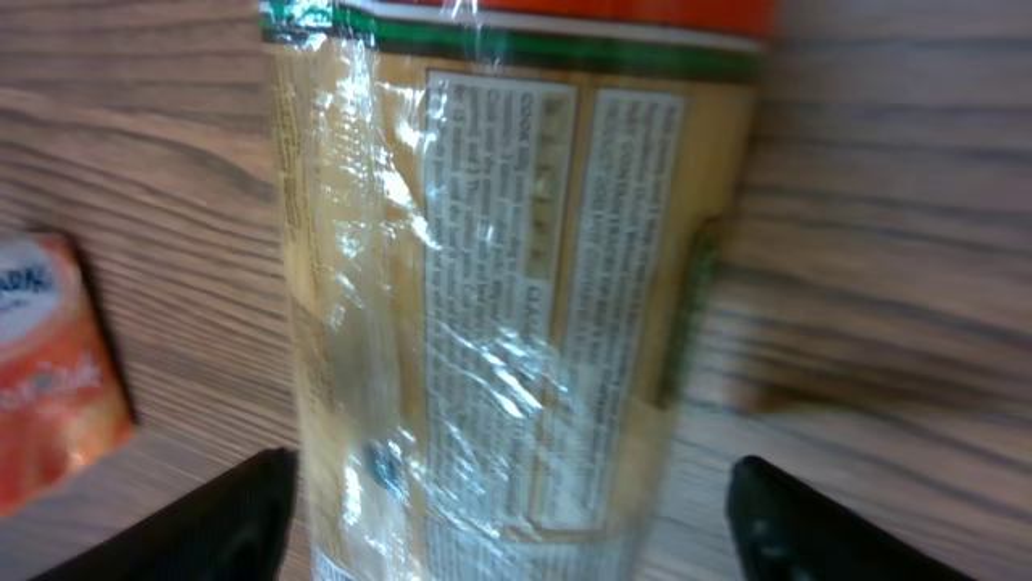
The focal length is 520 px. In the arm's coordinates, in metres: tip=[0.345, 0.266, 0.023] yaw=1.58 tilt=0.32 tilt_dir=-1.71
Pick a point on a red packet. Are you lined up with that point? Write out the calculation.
Red packet: pixel (66, 422)
Spot straight below the gripper: (510, 480)
Error right in the image ≈ -0.150 m
Error up in the image ≈ -0.033 m, after correcting for the viewing angle (in raw pixels, the point is above the landing spot)
Image right, in the arm's axes = (cos(yaw), sin(yaw)) = (cos(1.58), sin(1.58)) = (-0.009, 1.000)
Image up, in the arm's axes = (-sin(yaw), cos(yaw)) = (-1.000, -0.009)
Move = error right · image right + error up · image up = -0.150 · (-0.009, 1.000) + (-0.033) · (-1.000, -0.009) = (0.034, -0.150) m
New position = tip + move = (0.345, 0.266) + (0.034, -0.150) = (0.379, 0.116) m
Length of the move = √(0.034² + (-0.150)²) = 0.154 m
Lined up (within 0.02 m)? 0.154 ≥ 0.02, so no
